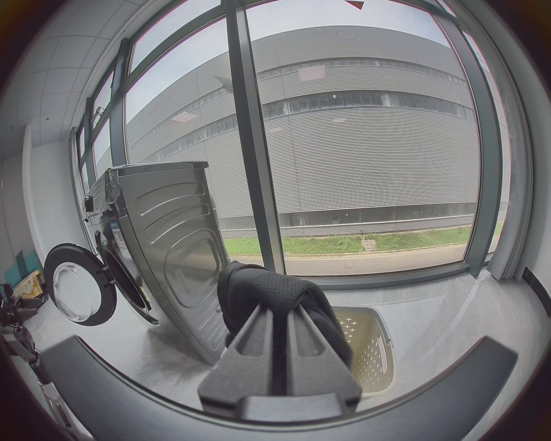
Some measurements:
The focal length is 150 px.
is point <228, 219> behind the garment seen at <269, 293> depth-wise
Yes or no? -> Yes.
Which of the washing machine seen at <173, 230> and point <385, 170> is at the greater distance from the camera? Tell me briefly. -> I'd go with point <385, 170>.
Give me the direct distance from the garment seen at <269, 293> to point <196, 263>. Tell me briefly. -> approx 52.4 centimeters
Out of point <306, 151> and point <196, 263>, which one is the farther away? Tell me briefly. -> It would be point <306, 151>.
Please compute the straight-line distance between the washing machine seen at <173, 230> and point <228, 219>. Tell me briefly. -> Roughly 51.4 centimeters in a straight line.
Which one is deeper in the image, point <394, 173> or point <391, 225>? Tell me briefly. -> Point <391, 225> is deeper.
